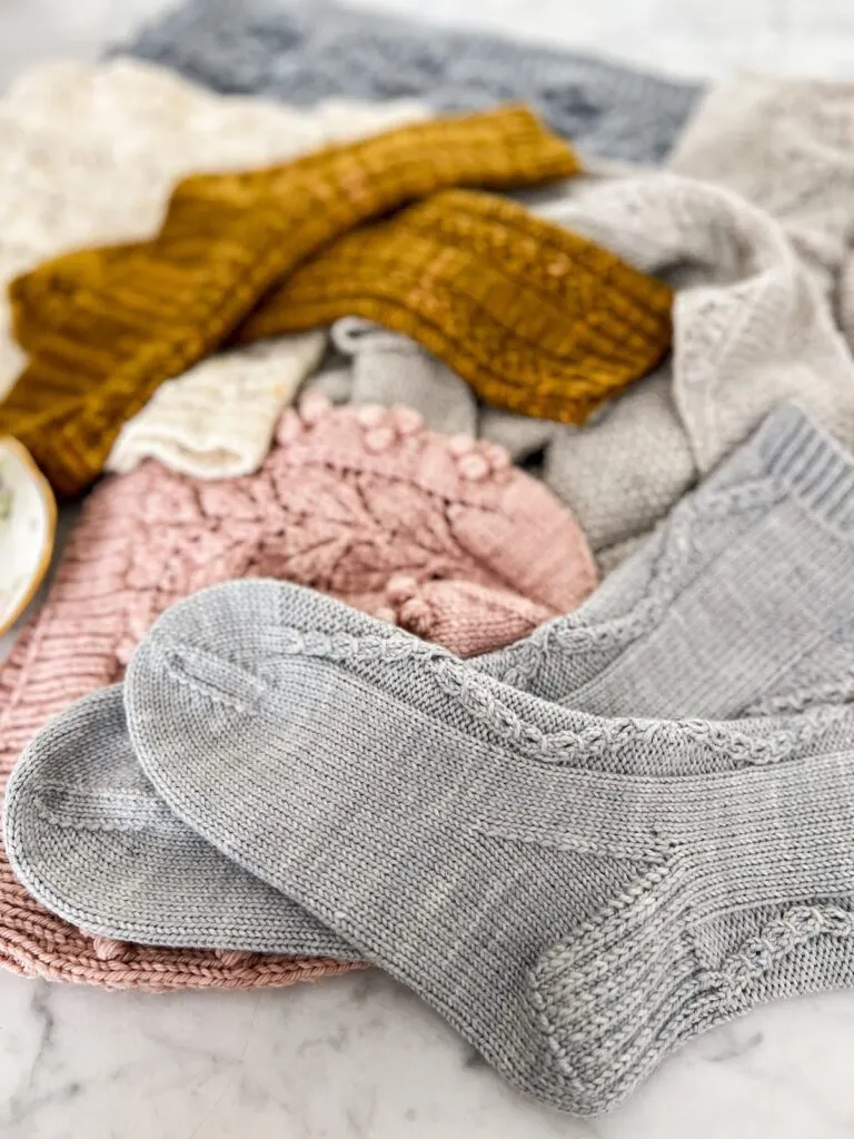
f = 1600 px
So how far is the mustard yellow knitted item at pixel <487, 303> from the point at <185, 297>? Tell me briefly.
Roughly 14.0cm in a straight line.
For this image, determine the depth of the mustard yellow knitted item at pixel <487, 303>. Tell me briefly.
About 72.1cm from the camera.
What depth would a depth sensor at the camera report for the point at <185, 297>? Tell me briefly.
The camera is 73.8cm from the point at <185, 297>.
